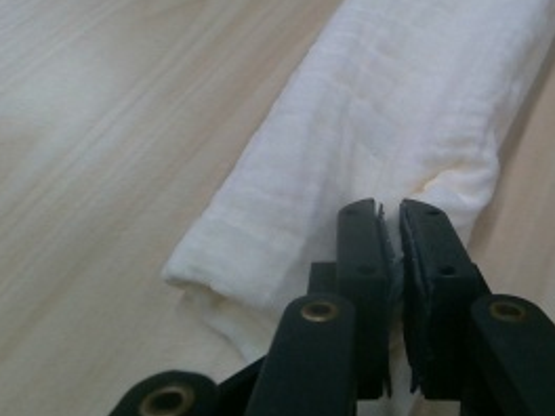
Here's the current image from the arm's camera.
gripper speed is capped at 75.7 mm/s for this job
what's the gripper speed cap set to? 75.7 mm/s
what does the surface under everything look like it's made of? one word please wood
Depth to the spot at pixel (3, 158), please. No need to be exact. 6 inches.
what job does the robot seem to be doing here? folding or handling a cloth
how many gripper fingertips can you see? two fingertips
The cloth @ (404, 95) and the spot at pixel (318, 309): distance? No need to be exact. 3 inches.
